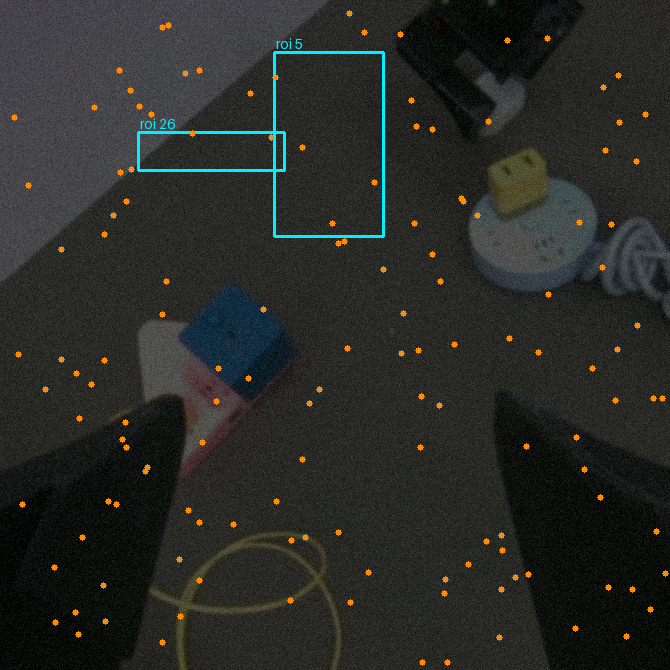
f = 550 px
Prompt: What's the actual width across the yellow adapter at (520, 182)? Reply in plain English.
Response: The physical width of the yellow adapter at (520, 182) comes out to 4.7 centimeters.

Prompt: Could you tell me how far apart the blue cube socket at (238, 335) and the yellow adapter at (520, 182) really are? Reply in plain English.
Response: As the crow flies, the blue cube socket at (238, 335) to the yellow adapter at (520, 182) is 24.6 centimeters.

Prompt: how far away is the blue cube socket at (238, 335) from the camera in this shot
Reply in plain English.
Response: The blue cube socket at (238, 335) lies at roughly 39.9 centimeters from the camera.

